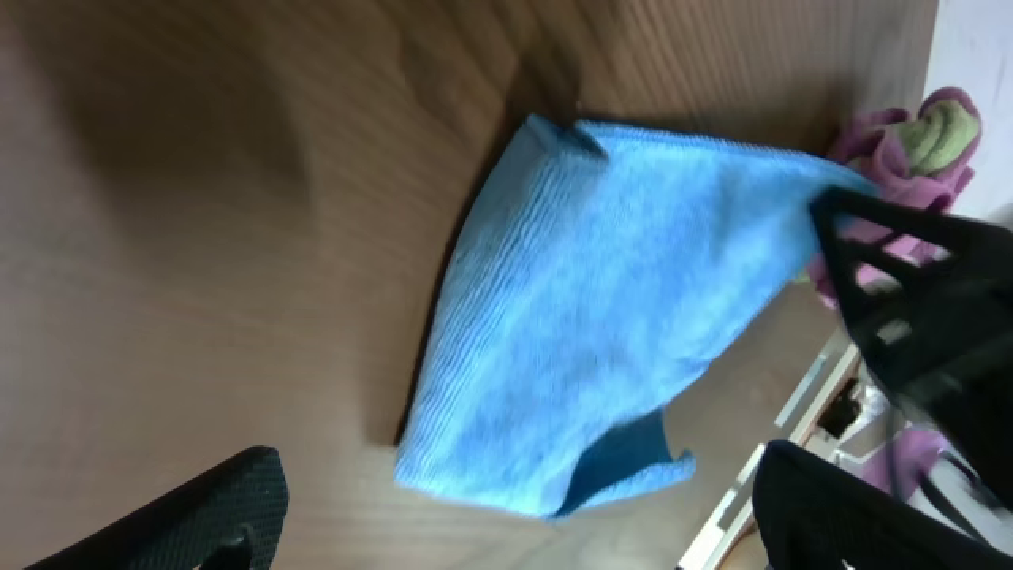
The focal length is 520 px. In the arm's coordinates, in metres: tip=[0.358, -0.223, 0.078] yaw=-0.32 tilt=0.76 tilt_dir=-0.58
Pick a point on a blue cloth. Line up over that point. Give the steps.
Blue cloth: at (578, 300)
Going straight down, the gripper lands at: (296, 260)
Gap right in the image ≈ 0.112 m
Gap up in the image ≈ -0.063 m
Image right, in the arm's axes = (cos(yaw), sin(yaw)) = (cos(-0.32), sin(-0.32)) = (0.949, -0.315)
Image up, in the arm's axes = (-sin(yaw), cos(yaw)) = (0.315, 0.949)
Move = gap right * image right + gap up * image up = 0.112 * (0.949, -0.315) + (-0.063) * (0.315, 0.949) = (0.086, -0.095) m
Goal = tip + move = (0.358, -0.223) + (0.086, -0.095) = (0.444, -0.318) m
Length of the move = sqrt(0.086^2 + (-0.095)^2) = 0.128 m
Lined up before the move (within 0.02 m)? 0.128 >= 0.02, so no
